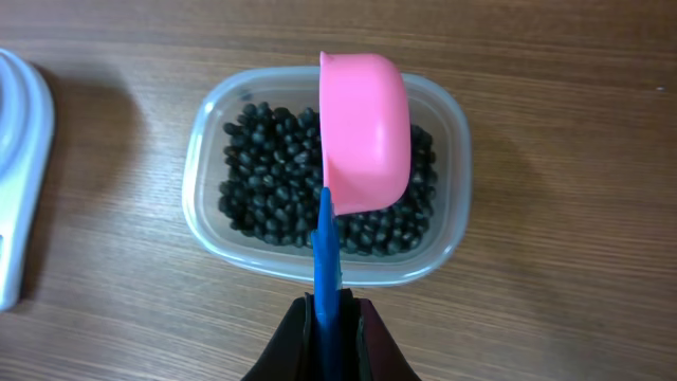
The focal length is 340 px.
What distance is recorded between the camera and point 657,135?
9.36 inches

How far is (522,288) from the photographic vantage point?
0.765ft

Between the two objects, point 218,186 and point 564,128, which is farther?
point 564,128

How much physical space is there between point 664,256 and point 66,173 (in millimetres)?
462

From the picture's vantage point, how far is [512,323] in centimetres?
23.0

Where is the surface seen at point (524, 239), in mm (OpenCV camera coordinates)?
(132, 35, 238)

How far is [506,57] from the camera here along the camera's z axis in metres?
0.261

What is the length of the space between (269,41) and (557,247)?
0.273 m

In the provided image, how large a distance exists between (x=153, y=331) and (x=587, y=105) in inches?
14.44

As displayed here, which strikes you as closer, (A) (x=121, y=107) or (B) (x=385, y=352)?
(B) (x=385, y=352)

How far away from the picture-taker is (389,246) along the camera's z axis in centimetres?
21.1

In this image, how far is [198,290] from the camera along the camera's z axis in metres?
0.263

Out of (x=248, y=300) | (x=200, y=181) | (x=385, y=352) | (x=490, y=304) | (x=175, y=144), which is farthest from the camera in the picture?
(x=175, y=144)

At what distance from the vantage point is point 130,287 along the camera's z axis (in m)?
0.271

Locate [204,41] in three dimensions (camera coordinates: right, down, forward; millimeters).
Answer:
(-115, -130, 300)

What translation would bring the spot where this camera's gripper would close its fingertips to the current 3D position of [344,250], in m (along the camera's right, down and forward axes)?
(0.006, 0.004, 0.129)

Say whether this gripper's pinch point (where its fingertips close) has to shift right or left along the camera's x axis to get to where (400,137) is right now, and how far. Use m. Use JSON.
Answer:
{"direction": "right", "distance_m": 0.025}

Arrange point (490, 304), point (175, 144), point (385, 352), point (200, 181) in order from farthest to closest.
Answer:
point (175, 144) → point (490, 304) → point (200, 181) → point (385, 352)

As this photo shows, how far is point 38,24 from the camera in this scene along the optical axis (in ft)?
1.077

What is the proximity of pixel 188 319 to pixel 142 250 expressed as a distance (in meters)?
0.068

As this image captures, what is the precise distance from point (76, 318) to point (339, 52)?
0.991ft

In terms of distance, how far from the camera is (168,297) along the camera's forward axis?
0.266 metres

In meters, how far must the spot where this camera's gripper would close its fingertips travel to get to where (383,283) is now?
0.090

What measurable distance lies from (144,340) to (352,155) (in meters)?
0.243

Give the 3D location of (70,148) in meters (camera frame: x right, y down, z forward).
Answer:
(-0.234, -0.036, 0.300)

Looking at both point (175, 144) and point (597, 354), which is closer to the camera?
point (597, 354)

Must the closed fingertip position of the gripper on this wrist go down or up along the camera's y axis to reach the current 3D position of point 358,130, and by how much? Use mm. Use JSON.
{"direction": "up", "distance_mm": 56}
